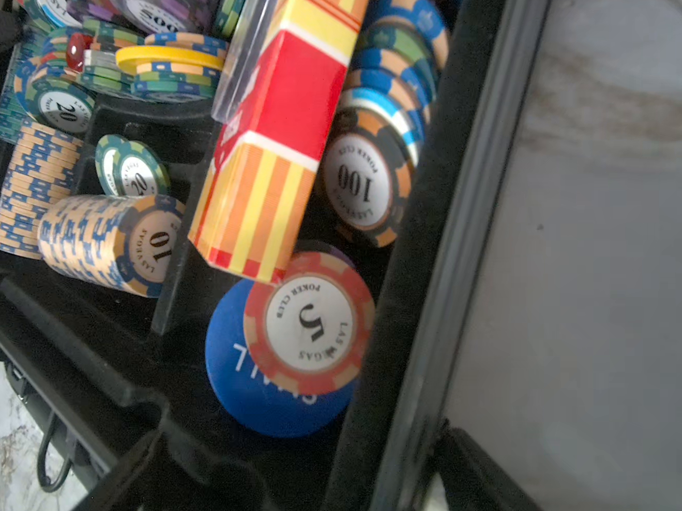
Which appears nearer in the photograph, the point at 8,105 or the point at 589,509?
the point at 589,509

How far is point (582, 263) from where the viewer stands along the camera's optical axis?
0.336 feet

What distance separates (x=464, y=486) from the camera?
0.09 meters

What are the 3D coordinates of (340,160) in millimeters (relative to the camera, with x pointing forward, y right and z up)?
(107, -1, 27)

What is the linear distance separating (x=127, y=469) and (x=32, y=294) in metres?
0.14

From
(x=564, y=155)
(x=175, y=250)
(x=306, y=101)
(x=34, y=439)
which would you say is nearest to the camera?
(x=306, y=101)

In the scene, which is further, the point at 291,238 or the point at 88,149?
the point at 88,149

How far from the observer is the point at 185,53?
0.13m

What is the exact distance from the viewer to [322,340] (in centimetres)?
10.4

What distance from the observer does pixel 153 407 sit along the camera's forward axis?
114 mm

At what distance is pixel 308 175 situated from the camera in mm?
89

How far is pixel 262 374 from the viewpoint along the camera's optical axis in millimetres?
105

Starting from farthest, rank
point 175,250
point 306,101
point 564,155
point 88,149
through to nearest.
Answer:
point 88,149 → point 175,250 → point 564,155 → point 306,101

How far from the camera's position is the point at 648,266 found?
0.10 metres

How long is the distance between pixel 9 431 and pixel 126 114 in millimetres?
236

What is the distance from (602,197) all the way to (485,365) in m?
0.05

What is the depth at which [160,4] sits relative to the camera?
129 millimetres

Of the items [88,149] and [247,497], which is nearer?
[247,497]

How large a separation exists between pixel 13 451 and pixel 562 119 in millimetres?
358

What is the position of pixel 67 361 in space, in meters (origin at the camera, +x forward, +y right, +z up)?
(0.135, -0.114, -0.041)

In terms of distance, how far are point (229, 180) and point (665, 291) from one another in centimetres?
11.1

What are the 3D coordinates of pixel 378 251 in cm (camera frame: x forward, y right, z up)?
(11.7, 1.2, 0.1)
